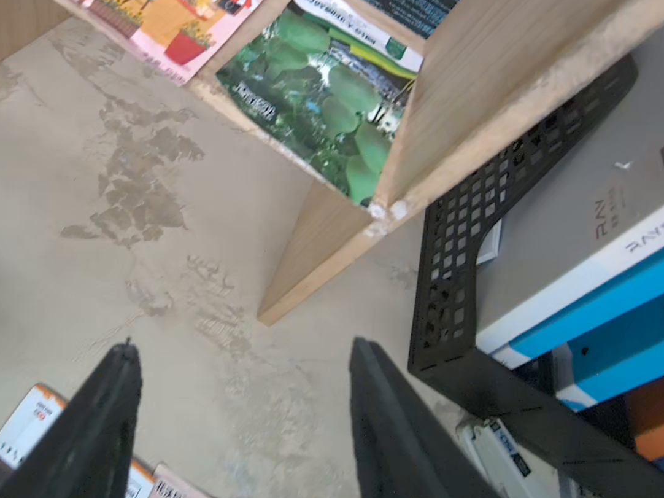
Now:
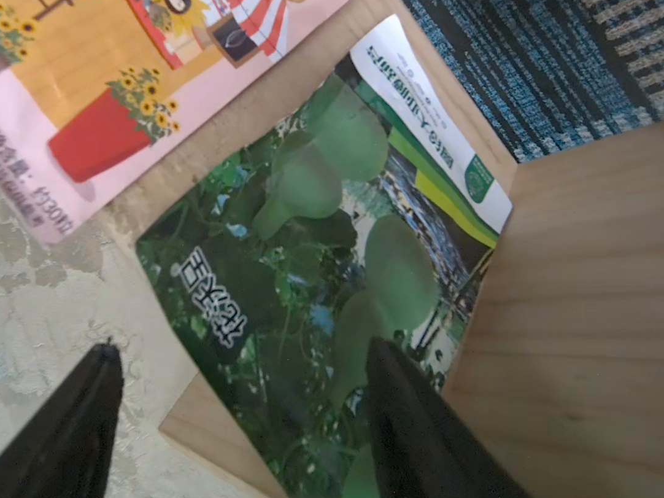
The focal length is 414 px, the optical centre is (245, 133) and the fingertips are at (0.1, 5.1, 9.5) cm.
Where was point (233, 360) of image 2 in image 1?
[273, 123]
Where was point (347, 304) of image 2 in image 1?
[324, 101]
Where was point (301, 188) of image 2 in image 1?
[285, 58]
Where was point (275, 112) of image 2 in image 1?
[260, 29]
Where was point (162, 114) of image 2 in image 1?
[206, 38]
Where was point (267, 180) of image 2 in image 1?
[266, 56]
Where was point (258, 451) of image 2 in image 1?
[297, 156]
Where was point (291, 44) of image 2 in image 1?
[258, 1]
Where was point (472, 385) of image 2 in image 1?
[409, 133]
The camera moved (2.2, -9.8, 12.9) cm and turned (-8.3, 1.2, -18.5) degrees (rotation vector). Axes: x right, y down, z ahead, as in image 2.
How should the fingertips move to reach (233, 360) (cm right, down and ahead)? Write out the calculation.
Same point in image 1: (273, 123)
Lens distortion: small
With the camera's turn undone = (273, 123) rotated by (8.3, -1.2, 18.5) degrees = (276, 72)
Shift in y = 72 − 360 = -288 px
Pixels from centre = 72 − 133 = -61 px
Depth = (focal length × move down − pixels from centre × move ahead) / shift = (414 × (-9.8) − (-61) × 12.9) / (-288) = (-4057.2 − (-786.9)) / (-288) = -3270.3 / (-288) = 11.4 cm
Right of the camera ≈ -0.3 cm
Down from the camera ≈ 5.8 cm
From the fingertips = (right, down, depth) − fingertips = (-0.3, 5.8, 11.4) − (0.1, 5.1, 9.5) = (-0.4, 0.7, 1.9) cm
Would the fingertips close on that exact spot? maybe
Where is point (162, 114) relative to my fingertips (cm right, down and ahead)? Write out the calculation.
Same point in image 1: (206, 38)
Lens distortion: small
With the camera's turn undone = (206, 38) rotated by (8.3, -1.2, 18.5) degrees = (239, -36)
Shift in y = -36 − 114 = -150 px
Pixels from centre = -36 − 133 = -169 px
Depth = (focal length × move down − pixels from centre × move ahead) / shift = (414 × (-9.8) − (-169) × 12.9) / (-150) = (-4057.2 − (-2180.1)) / (-150) = -1877.1 / (-150) = 12.5 cm
Right of the camera = (x − centre x) × depth / focal length = (162 − 245) × 12.5 / 414 = -2.5 cm
Down from the camera = (y − centre y) × depth / focal length = (114 − 133) × 12.5 / 414 = -0.6 cm
From the fingertips = (right, down, depth) − fingertips = (-2.5, -0.6, 12.5) − (0.1, 5.1, 9.5) = (-2.6, -5.7, 3.0) cm
Would the fingertips close on that exact spot? no
